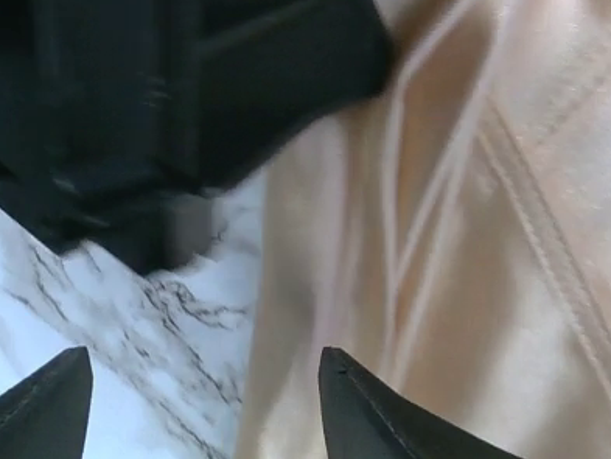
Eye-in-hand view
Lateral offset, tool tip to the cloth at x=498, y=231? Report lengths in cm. right 7.5 cm
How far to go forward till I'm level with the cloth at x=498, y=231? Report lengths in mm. about 29 mm
